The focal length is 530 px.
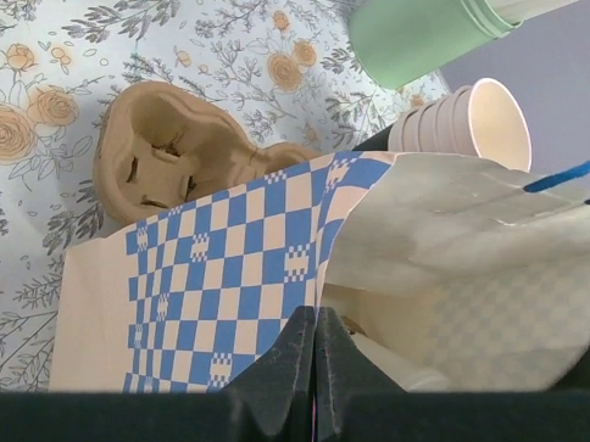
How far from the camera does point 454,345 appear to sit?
373 mm

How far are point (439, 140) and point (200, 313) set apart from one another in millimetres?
277

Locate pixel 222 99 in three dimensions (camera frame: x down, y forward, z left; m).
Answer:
(-0.106, 0.469, 0.062)

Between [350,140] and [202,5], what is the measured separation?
0.635 feet

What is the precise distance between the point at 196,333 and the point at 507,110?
341 mm

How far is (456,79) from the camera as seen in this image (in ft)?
2.511

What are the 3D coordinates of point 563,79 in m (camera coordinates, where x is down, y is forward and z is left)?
(-0.187, 0.677, -0.355)

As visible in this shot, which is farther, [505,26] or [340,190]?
[505,26]

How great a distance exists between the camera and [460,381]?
0.364 meters

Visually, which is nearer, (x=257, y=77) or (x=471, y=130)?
(x=471, y=130)

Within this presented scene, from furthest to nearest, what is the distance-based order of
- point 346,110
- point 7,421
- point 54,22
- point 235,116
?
point 346,110
point 235,116
point 54,22
point 7,421

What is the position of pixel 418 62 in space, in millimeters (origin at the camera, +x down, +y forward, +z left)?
(-172, 569, -135)

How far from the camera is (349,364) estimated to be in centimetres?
9.6

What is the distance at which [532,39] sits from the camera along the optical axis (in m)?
0.676

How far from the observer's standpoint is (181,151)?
1.303ft

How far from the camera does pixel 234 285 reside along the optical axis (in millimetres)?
188

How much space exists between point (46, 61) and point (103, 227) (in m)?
0.123

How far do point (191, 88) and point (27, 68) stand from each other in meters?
0.125

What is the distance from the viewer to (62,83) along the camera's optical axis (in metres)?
0.387

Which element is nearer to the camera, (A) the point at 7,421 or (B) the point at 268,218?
(A) the point at 7,421

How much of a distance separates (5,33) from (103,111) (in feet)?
0.253

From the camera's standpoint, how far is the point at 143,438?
0.032 m

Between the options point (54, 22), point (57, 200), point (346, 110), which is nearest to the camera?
point (57, 200)
